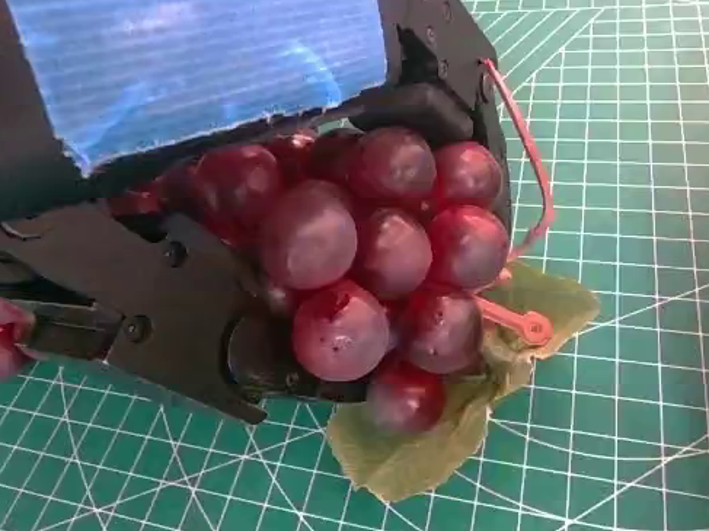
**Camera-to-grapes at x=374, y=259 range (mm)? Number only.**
98

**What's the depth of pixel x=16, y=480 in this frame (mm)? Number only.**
153

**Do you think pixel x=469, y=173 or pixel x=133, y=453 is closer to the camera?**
pixel x=469, y=173

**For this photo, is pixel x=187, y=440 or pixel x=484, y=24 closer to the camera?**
pixel x=187, y=440

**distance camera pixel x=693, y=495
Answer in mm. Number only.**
113

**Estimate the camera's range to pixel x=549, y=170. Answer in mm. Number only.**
178

